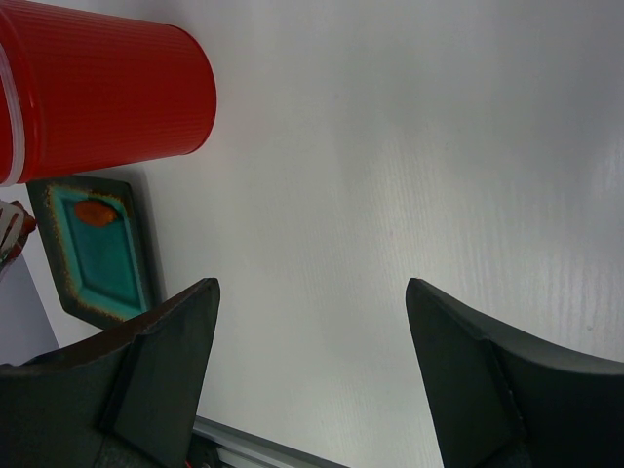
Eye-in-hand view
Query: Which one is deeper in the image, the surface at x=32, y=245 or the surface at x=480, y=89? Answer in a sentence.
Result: Of the surface at x=480, y=89 and the surface at x=32, y=245, the one farther from the camera is the surface at x=32, y=245.
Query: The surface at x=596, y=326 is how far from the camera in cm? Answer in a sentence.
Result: The estimated depth of the surface at x=596, y=326 from the camera is 21.6 centimeters.
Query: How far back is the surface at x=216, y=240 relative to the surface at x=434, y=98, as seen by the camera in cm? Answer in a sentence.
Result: The camera's distance to the surface at x=216, y=240 is greater than its distance to the surface at x=434, y=98 by 13.4 centimeters.
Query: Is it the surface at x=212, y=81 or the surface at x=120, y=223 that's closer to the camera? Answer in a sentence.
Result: From the camera's viewpoint, the closer of the surface at x=212, y=81 and the surface at x=120, y=223 is the surface at x=212, y=81.
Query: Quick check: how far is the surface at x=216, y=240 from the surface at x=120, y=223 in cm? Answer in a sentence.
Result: Between the surface at x=216, y=240 and the surface at x=120, y=223, the distance is 13.4 centimeters.
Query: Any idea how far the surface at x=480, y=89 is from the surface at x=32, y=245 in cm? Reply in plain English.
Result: Straight-line distance, the surface at x=480, y=89 to the surface at x=32, y=245: 63.7 centimeters.
